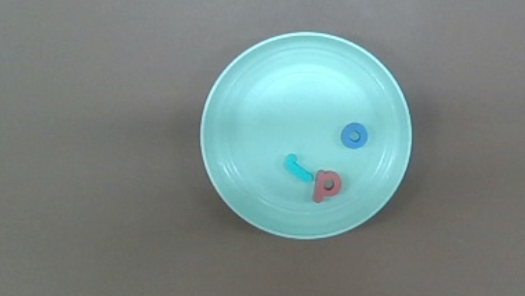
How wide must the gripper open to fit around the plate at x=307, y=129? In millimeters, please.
197 mm
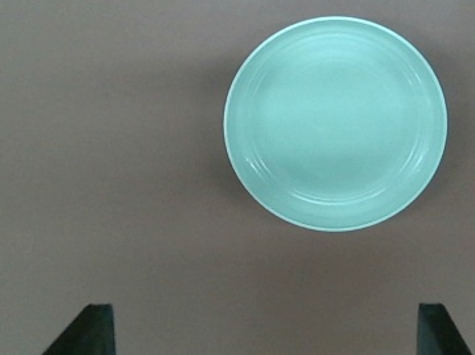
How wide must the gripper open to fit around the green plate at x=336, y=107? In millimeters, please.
196 mm
